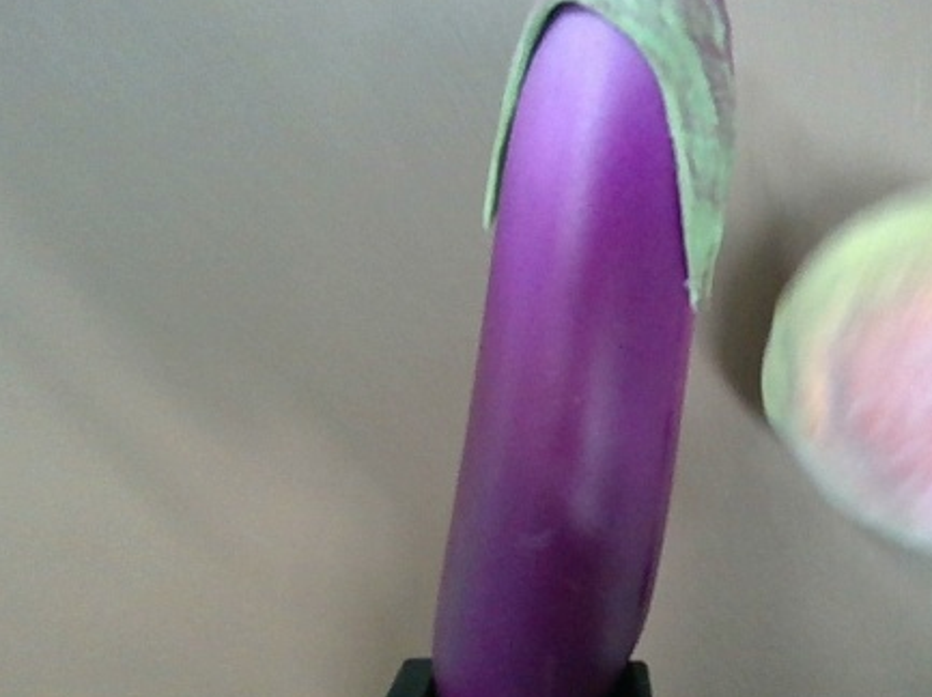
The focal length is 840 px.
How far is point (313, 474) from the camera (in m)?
0.251
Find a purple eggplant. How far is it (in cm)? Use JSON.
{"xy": [608, 190], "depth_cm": 11.7}
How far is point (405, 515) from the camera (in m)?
0.247
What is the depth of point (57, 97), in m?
0.245
